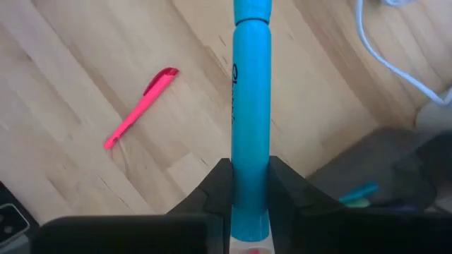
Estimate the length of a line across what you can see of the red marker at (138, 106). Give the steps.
Real size: about 13.7 cm
Edges: (103, 147), (173, 67)
Size in the image = sqrt((173 - 103)^2 + (147 - 67)^2) = 106 px
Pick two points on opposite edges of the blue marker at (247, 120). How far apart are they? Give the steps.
Real size: about 1.6 cm
Edges: (232, 120), (270, 120)
Size in the image = 270 - 232 = 38 px
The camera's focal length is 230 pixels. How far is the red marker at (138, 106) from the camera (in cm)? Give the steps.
Depth = focal length * real size / size in the image = 230 * 13.7 / 106 = 29.7 cm
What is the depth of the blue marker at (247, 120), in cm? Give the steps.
Depth = focal length * real size / size in the image = 230 * 1.6 / 38 = 9.7 cm
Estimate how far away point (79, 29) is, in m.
0.280
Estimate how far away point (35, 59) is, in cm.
28.8
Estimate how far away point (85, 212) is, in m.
0.316
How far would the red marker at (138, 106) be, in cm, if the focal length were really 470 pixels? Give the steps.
Depth = focal length * real size / size in the image = 470 * 13.7 / 106 = 60.7 cm
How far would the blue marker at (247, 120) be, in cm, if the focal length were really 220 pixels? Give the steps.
Depth = focal length * real size / size in the image = 220 * 1.6 / 38 = 9.3 cm
